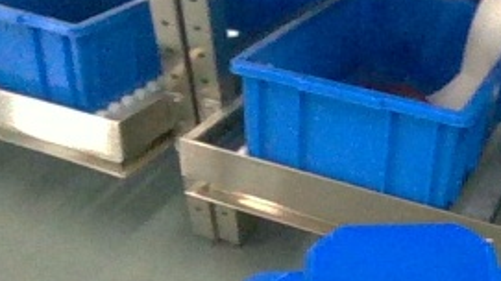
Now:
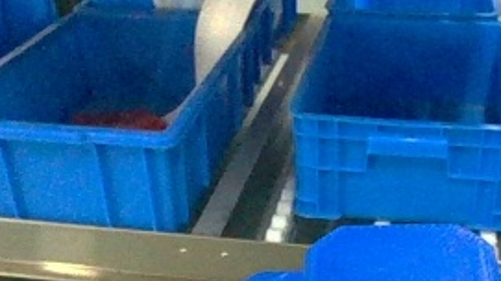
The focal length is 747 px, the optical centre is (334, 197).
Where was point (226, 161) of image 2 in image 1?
[490, 150]
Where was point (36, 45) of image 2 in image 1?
[327, 9]
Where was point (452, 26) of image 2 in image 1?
out of view
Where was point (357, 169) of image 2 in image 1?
out of view
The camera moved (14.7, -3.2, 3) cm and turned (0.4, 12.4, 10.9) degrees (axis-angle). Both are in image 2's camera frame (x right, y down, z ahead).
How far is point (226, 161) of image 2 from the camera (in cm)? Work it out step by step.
In image 1: (490, 150)
Lens distortion: small
With the camera's turn undone = (490, 150) rotated by (-0.4, -12.4, -10.9) degrees = (316, 143)
Parallax in x = 316 - 226 = 90 px
Pixels from centre = 316 - 334 = -18 px
Depth = (focal length * move right - pixels from centre * move ahead) / parallax = (747 * 14.7 - (-18) * 3) / 90 = (10980.9 - (-54)) / 90 = 11034.9 / 90 = 122.6 cm
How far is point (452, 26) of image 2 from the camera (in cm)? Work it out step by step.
In image 1: out of view, so can't triangulate
Estimated depth ~ 132.5 cm
